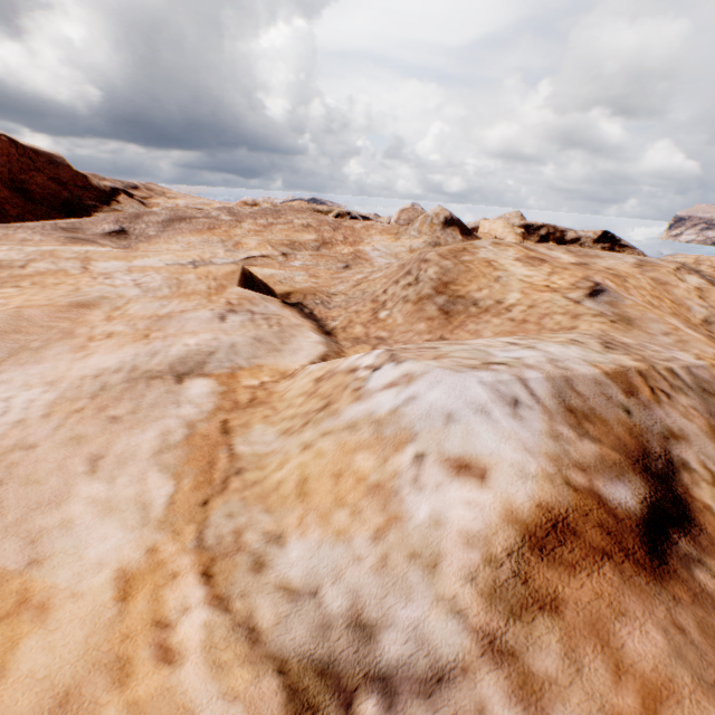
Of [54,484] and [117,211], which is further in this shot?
[117,211]

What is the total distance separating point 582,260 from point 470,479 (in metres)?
7.74

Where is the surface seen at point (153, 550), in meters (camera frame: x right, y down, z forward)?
(-1.44, 1.36, 2.53)

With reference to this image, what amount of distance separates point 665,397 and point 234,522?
4132mm

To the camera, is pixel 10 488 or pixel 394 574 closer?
pixel 394 574

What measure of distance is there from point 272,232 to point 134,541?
1978 cm

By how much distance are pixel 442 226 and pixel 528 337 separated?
20966 mm

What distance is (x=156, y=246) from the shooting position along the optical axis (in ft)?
50.2

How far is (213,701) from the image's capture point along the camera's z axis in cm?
195

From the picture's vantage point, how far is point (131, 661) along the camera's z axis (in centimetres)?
204

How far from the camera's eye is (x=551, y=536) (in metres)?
2.15

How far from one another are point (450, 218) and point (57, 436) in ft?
79.4

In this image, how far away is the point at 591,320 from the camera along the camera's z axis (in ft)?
16.8

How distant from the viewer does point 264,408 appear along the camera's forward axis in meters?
4.00

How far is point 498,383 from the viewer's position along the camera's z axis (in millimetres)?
2877

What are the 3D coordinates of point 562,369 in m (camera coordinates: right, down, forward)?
(1.89, 0.11, 3.29)

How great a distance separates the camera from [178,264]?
8633mm

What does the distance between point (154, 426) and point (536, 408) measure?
3539mm

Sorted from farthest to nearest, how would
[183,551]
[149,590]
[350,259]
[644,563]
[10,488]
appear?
[350,259]
[10,488]
[183,551]
[149,590]
[644,563]

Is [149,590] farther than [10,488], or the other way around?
[10,488]

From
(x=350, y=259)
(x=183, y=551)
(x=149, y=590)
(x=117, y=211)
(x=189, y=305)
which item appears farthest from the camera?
(x=117, y=211)

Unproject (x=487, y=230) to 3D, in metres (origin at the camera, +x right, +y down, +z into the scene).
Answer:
(19.23, -18.73, 52.81)

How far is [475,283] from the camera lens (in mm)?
6664
